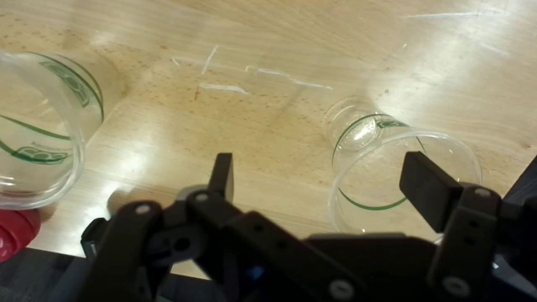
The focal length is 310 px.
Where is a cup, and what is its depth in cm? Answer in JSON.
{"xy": [60, 86], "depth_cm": 17.4}
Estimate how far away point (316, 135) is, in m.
0.293
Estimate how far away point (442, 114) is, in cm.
28.7
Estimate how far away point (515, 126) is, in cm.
29.4
